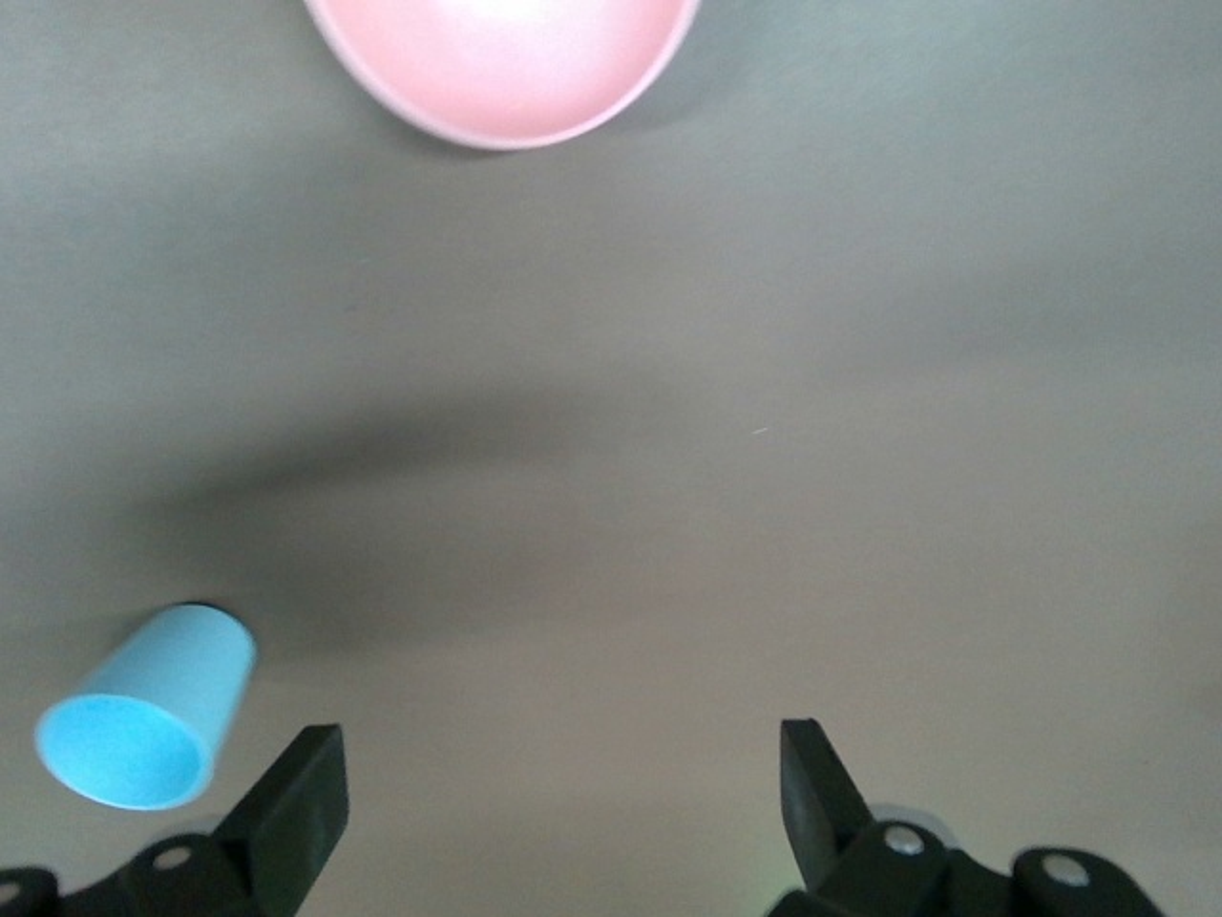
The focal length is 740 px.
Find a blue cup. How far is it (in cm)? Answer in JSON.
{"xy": [134, 740], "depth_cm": 37.6}
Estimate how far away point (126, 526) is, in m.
0.39
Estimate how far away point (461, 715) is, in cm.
45.8
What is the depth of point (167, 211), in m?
0.32
